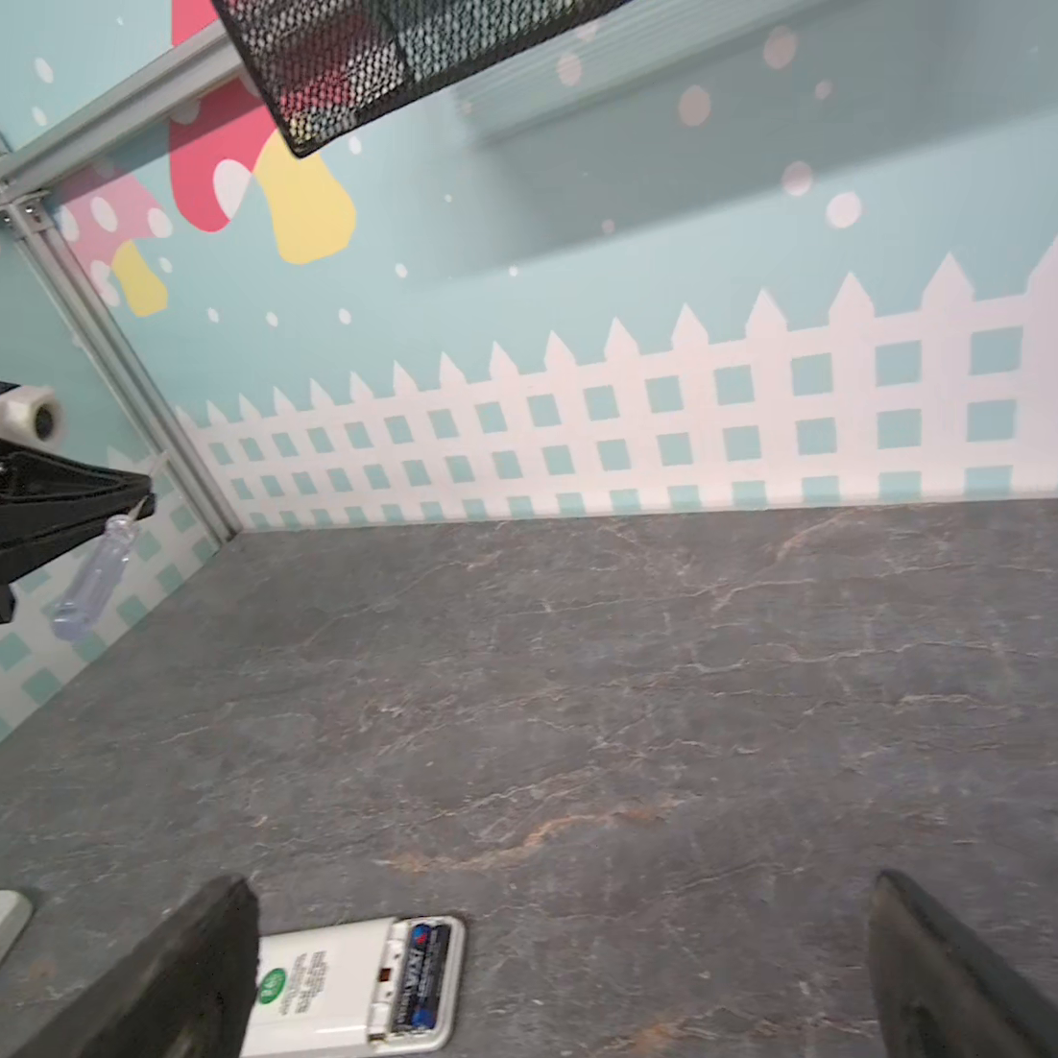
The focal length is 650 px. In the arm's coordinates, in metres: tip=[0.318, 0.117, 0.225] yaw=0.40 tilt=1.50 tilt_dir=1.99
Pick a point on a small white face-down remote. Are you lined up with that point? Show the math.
Small white face-down remote: pixel (324, 987)
Going straight down, the gripper lands: below the picture
Error right in the picture ≈ -0.177 m
Error up in the picture ≈ 0.114 m
Picture right, in the arm's axes = (cos(yaw), sin(yaw)) = (cos(0.40), sin(0.40)) = (0.921, 0.389)
Picture up, in the arm's axes = (-sin(yaw), cos(yaw)) = (-0.389, 0.921)
Move = error right × picture right + error up × picture up = -0.177 × (0.921, 0.389) + 0.114 × (-0.389, 0.921) = (-0.207, 0.036) m
Target = tip + move = (0.318, 0.117) + (-0.207, 0.036) = (0.111, 0.153) m
Length of the move = √((-0.207)² + 0.036²) = 0.210 m
Lined up (within 0.02 m)? 0.210 ≥ 0.02, so no
